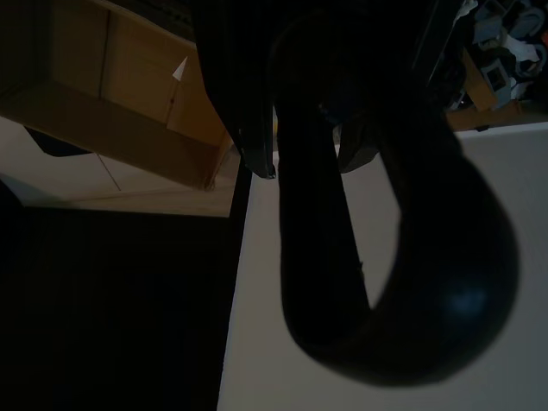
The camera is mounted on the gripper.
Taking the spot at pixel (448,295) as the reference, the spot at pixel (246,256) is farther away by 14.1 inches.
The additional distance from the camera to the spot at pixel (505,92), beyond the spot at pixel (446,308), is 15.2 inches.
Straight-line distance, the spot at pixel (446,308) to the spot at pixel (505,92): 19.7 inches.
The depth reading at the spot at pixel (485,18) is 16.0 inches.
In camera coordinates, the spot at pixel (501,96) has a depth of 17.0 inches.
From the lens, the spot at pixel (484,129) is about 18.0 inches away.
